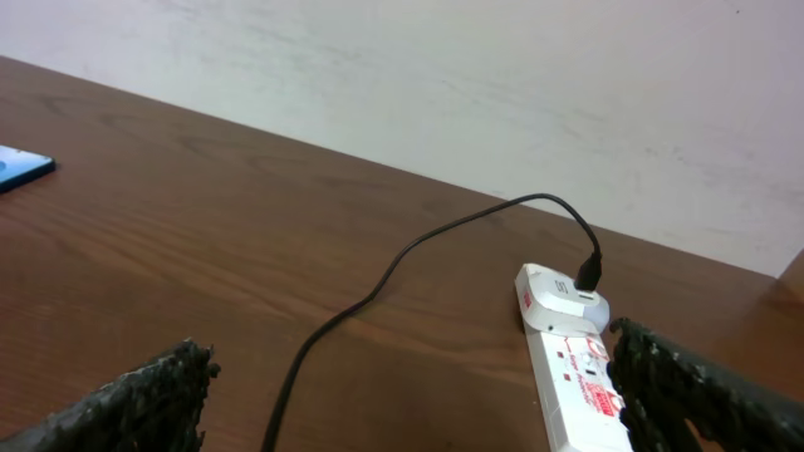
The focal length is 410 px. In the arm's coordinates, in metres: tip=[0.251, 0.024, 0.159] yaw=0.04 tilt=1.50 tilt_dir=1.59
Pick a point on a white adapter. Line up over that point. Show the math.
White adapter: pixel (565, 313)
Spot straight below the gripper: below the image
Error right in the image: about 0.165 m
Error up in the image: about 0.189 m
Image right, in the arm's axes = (cos(yaw), sin(yaw)) = (cos(0.04), sin(0.04)) = (0.999, 0.040)
Image up, in the arm's axes = (-sin(yaw), cos(yaw)) = (-0.040, 0.999)
Move = error right * image right + error up * image up = 0.165 * (0.999, 0.040) + 0.189 * (-0.040, 0.999) = (0.157, 0.195) m
New position = tip + move = (0.251, 0.024) + (0.157, 0.195) = (0.408, 0.219) m
Length of the move = sqrt(0.157^2 + 0.195^2) = 0.250 m
Lined up before the move (within 0.02 m)? 0.250 >= 0.02, so no
